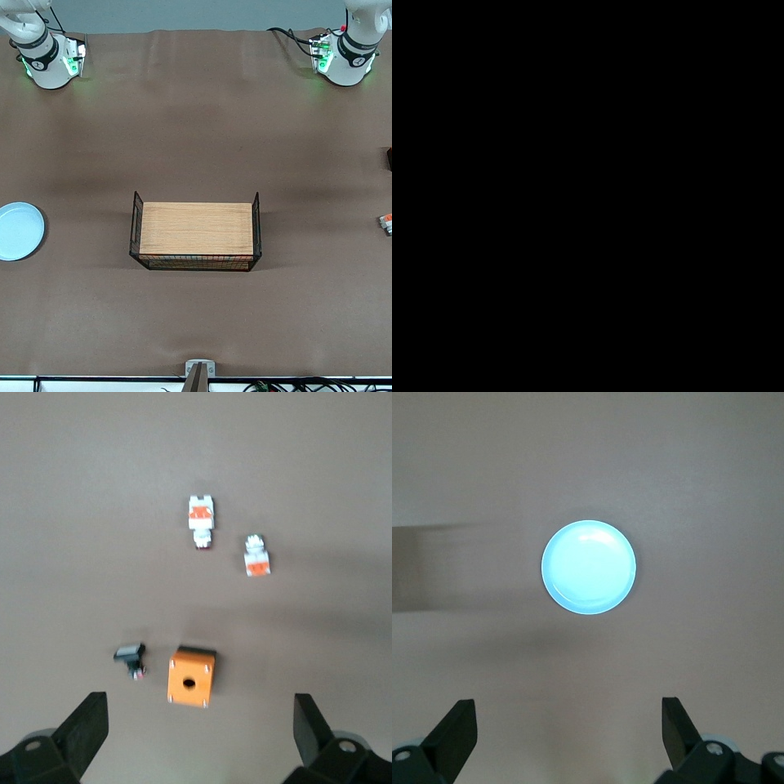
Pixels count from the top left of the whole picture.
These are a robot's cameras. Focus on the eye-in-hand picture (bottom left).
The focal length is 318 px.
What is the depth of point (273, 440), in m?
0.481
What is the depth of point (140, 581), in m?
0.559
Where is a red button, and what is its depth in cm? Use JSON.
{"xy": [201, 521], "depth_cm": 49.7}
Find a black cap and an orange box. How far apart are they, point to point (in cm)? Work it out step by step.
Black cap: at (130, 657), depth ≈ 56.4 cm
Orange box: at (191, 675), depth ≈ 52.1 cm
Difference in the image plane ≈ 11.5 cm
Depth difference = 56.4 - 52.1 = 4.3 cm
Distance = √(difference in the image plane² + depth difference²) = √(11.5² + 4.3²) = 12.3 cm
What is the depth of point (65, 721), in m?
0.121
